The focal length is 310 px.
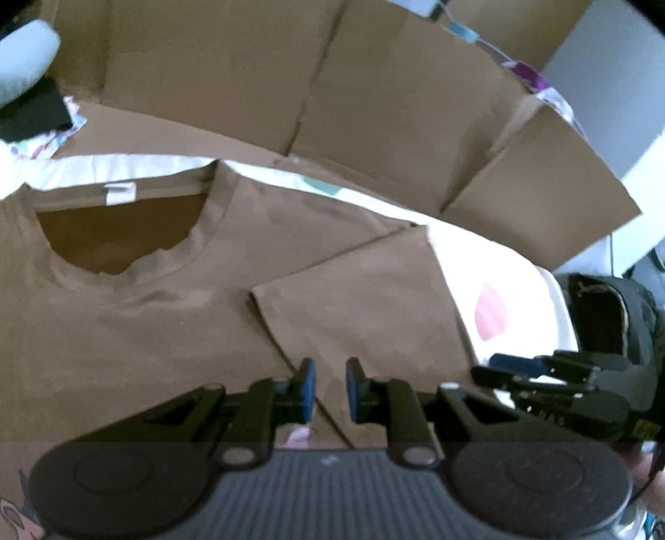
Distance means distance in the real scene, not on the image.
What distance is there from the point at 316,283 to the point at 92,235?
0.168 metres

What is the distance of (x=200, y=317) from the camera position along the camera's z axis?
0.579ft

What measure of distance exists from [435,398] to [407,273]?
17.5 cm

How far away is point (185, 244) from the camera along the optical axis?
19.3cm

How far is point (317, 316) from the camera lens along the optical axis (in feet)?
0.662

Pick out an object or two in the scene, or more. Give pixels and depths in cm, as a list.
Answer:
- brown T-shirt (174, 327): 16.7 cm

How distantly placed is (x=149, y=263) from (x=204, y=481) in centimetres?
16.4

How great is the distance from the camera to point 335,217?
25.8 centimetres

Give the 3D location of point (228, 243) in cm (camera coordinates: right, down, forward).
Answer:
(-7.0, -3.4, 20.8)

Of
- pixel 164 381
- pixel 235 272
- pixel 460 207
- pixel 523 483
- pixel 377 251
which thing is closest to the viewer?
pixel 523 483

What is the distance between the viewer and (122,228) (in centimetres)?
18.2

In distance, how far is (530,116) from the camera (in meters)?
0.214

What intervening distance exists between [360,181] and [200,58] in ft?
0.790

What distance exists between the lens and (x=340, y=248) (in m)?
0.241

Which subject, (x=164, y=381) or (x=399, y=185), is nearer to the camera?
(x=164, y=381)

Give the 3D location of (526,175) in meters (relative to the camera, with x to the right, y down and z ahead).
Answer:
(0.225, -0.131, 0.277)

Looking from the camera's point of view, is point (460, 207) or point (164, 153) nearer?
point (164, 153)

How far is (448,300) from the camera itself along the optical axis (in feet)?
0.854
